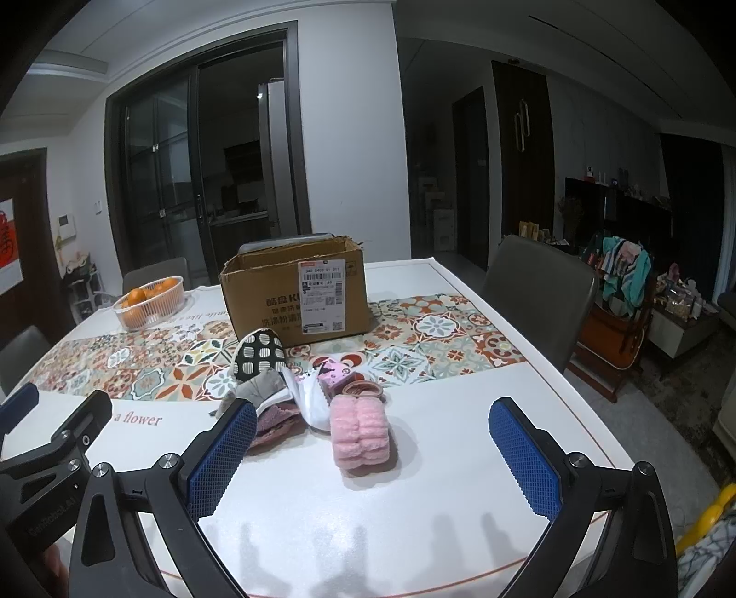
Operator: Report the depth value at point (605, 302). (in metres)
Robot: 1.105 metres
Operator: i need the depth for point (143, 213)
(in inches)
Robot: 57.3 inches
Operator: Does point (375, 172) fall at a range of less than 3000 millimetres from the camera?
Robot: yes
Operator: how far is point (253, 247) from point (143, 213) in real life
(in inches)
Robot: 58.0 inches
